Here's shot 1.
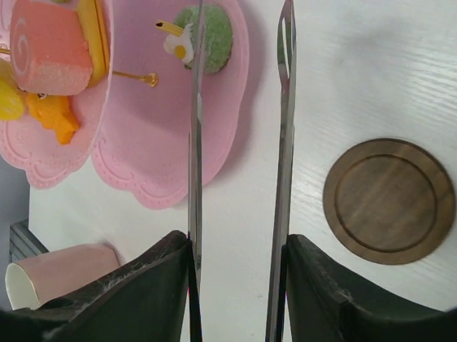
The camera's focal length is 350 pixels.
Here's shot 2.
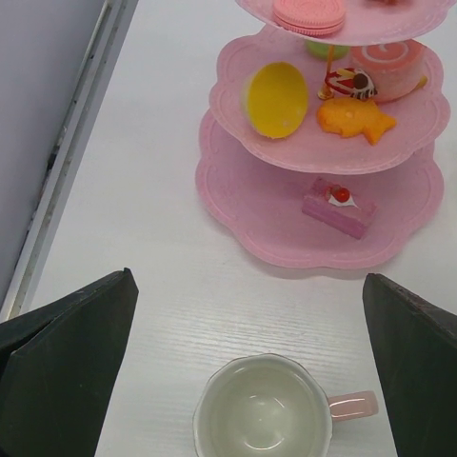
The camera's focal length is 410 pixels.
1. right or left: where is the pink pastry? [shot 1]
left
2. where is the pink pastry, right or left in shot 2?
right
